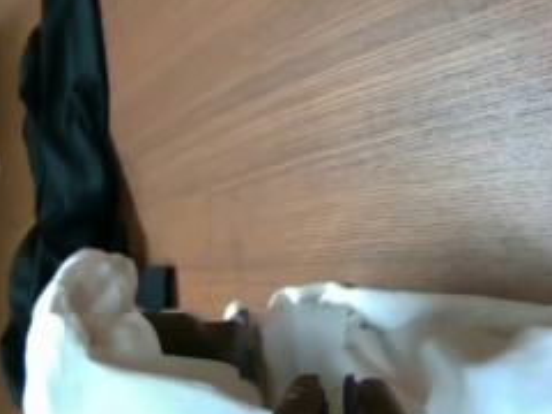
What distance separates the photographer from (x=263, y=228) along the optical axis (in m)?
0.443

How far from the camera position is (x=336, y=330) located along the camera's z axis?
281mm

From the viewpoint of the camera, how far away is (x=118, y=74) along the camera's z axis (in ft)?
2.113

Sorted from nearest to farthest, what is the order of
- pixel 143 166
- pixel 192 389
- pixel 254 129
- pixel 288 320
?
1. pixel 192 389
2. pixel 288 320
3. pixel 254 129
4. pixel 143 166

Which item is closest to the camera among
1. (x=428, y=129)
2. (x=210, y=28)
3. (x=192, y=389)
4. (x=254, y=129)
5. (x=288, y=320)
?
(x=192, y=389)

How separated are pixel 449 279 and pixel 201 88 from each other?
0.257m

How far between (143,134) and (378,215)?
11.58 inches

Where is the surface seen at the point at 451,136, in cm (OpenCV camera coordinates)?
(7.5, -3.0, 30.8)

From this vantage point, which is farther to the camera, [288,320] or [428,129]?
[428,129]

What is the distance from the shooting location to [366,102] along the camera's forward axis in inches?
14.03

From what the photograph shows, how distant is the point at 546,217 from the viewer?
0.268 meters

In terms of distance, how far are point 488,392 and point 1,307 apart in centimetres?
88.9

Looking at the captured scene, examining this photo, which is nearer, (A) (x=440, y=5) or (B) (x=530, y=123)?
(B) (x=530, y=123)

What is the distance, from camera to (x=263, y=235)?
443 millimetres

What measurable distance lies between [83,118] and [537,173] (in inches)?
19.05

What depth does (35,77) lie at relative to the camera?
74.5 centimetres

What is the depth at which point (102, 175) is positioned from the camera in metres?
0.636

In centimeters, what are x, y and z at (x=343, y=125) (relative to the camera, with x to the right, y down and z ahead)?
(3.5, -4.1, 37.2)

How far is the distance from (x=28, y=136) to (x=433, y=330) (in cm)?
60.8

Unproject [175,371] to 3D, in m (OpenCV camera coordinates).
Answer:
(-0.031, 0.051, 0.245)

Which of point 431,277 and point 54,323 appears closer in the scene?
point 54,323

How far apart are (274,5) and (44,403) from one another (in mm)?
262

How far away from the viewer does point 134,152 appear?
2.020 ft
